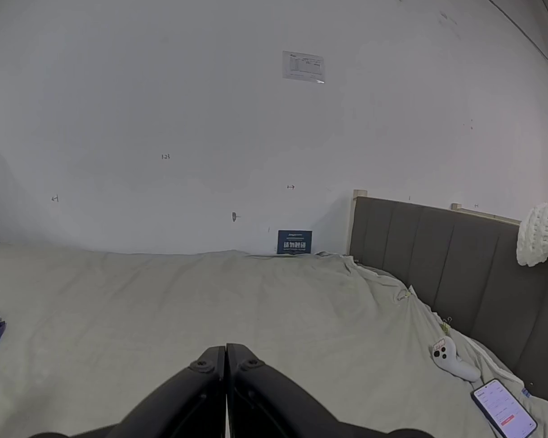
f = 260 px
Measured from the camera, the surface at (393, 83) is 4.2 feet away.
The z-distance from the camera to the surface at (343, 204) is 4.3 feet.
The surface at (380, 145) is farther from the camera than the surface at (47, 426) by 3.8 feet.
